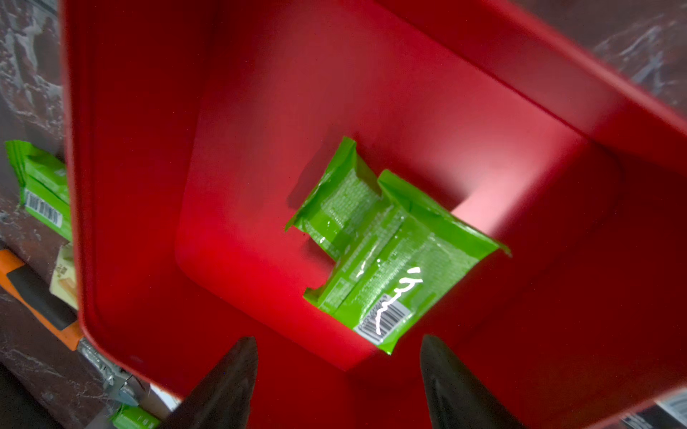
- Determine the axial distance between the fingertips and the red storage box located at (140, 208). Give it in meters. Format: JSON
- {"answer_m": 0.042}
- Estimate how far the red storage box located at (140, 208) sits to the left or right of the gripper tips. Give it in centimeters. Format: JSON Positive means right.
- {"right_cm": -9.7}
